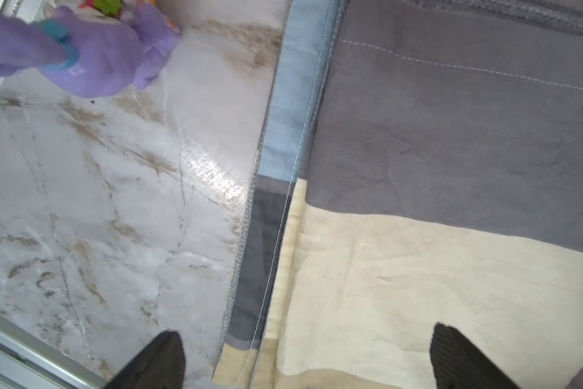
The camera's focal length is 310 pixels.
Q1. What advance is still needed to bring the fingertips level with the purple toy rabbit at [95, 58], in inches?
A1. 2.1

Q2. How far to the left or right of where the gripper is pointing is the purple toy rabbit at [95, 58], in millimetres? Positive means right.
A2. -77

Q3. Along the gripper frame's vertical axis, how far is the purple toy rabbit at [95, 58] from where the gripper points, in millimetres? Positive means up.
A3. 70

